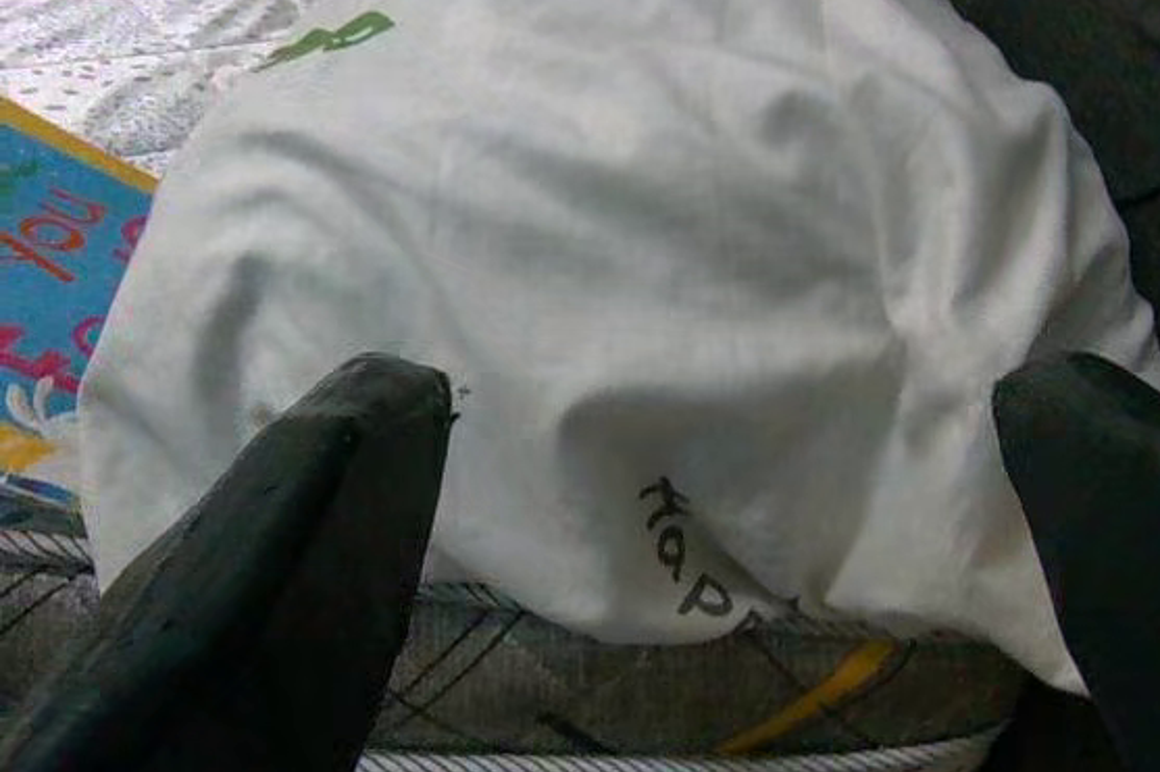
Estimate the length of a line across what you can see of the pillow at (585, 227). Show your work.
Physical size ≈ 29.4 cm
Endpoints: (162, 183), (1131, 285)
Size in pixels = √((1131 − 162)² + (285 − 183)²) = 974 px
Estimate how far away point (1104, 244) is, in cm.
24.5
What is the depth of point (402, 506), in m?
0.087
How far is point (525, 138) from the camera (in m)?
0.232
